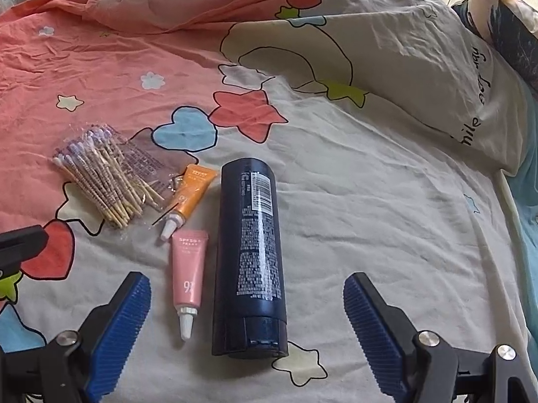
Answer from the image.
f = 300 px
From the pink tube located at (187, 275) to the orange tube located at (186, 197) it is 6.1 cm.
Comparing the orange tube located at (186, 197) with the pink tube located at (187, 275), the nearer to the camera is the pink tube.
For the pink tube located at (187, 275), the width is 1.8 cm.
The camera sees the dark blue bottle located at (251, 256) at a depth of 16.9 cm.
